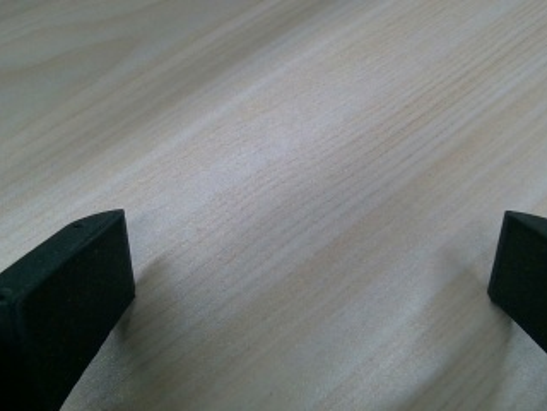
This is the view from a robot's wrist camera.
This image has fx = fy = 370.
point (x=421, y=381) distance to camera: 4.7in.
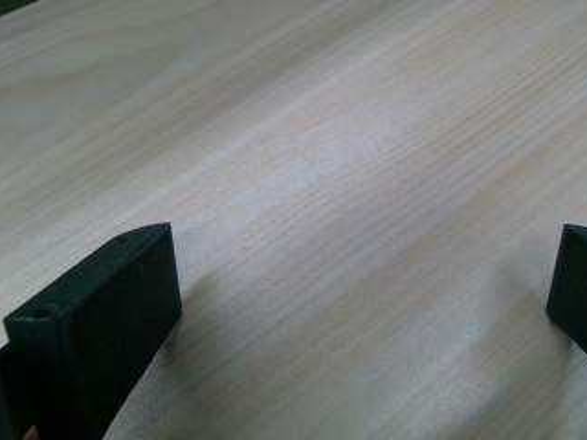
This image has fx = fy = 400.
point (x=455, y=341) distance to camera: 4.9in.
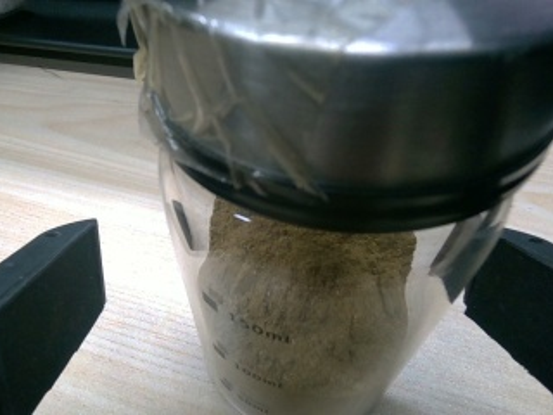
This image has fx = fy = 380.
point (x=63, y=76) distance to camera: 10.8in.
